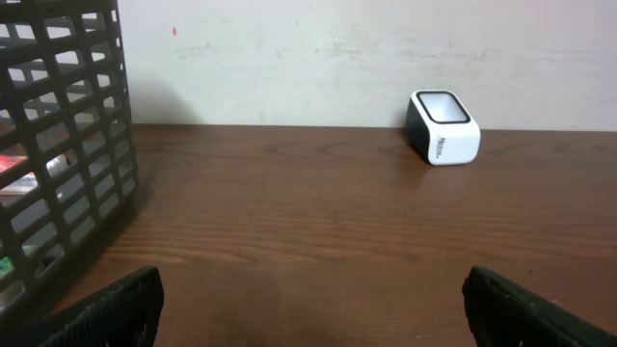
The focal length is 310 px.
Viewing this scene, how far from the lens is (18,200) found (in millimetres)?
210

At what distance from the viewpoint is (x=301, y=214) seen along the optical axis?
0.384 meters

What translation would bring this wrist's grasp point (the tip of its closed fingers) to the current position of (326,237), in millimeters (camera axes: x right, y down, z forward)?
(18, 38, 257)

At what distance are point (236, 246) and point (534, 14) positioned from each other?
0.614m

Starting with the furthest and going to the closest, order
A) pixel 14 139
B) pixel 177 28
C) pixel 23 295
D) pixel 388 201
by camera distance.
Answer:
pixel 177 28 → pixel 388 201 → pixel 23 295 → pixel 14 139

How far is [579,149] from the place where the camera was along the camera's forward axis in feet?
1.854

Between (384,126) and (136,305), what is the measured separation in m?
0.593

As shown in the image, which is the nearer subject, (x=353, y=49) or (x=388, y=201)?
(x=388, y=201)

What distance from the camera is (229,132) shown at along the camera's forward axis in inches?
22.89

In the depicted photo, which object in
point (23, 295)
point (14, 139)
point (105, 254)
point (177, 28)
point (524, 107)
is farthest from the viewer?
point (524, 107)

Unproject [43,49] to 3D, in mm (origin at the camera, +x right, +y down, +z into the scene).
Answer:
(-182, -85, 211)

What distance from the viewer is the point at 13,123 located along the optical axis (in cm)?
20.0

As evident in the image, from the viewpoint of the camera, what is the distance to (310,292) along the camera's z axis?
28.9cm

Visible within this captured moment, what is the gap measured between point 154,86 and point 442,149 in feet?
1.692

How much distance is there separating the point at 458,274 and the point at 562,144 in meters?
0.459

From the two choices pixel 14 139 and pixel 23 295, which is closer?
pixel 14 139

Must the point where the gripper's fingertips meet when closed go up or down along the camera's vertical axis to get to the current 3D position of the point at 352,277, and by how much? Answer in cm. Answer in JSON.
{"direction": "down", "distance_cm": 6.7}

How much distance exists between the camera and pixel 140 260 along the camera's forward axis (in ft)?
1.027

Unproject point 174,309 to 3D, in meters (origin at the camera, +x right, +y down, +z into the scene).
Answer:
(-0.118, 0.117, 0.269)

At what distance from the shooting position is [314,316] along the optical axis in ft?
0.879

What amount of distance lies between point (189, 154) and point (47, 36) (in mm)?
298

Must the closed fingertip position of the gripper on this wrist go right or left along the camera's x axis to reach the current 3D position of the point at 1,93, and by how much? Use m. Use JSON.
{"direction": "left", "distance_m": 0.184}

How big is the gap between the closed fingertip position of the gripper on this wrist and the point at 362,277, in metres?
0.227

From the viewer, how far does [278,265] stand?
1.035 feet

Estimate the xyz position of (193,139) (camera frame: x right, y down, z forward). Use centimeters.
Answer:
(-20.8, -6.1, 55.3)

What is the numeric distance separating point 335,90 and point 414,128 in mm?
162

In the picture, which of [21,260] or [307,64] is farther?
[307,64]
